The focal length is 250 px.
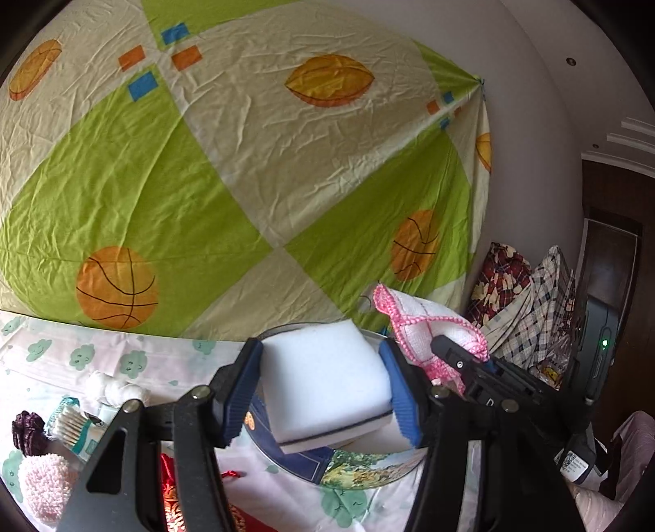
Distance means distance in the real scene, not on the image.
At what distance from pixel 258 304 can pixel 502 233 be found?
82.2 cm

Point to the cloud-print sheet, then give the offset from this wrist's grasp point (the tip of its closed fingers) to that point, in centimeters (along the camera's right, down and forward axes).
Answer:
[135, 360], offset (-27.1, 8.4, 15.0)

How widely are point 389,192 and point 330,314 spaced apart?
0.26 meters

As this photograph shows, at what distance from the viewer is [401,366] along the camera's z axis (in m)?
0.09

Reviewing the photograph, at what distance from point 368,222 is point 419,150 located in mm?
191

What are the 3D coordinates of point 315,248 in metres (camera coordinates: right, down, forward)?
(-0.008, -0.053, 0.422)

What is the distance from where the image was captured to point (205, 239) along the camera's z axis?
1.050ft

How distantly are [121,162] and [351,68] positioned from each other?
388 millimetres

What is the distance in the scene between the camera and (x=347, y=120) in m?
0.35

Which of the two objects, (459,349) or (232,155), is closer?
(459,349)

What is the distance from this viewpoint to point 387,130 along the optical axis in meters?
0.39

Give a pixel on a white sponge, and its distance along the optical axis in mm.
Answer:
[323, 376], 104 mm

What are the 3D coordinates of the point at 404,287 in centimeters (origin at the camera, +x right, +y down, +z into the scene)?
(18.7, 1.8, 53.5)

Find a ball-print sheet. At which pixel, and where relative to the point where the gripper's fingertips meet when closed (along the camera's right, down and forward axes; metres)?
(245, 163), offset (-0.102, -0.194, 0.175)

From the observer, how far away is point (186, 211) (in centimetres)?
29.1

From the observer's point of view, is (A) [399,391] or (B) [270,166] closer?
(A) [399,391]

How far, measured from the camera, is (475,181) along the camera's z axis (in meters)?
0.53

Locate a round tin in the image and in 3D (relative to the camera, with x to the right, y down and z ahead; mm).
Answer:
[360, 470], at (35, 165, 169)

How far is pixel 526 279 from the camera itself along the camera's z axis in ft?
2.09

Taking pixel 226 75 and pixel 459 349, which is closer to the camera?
pixel 459 349

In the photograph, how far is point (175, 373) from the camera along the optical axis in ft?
0.95
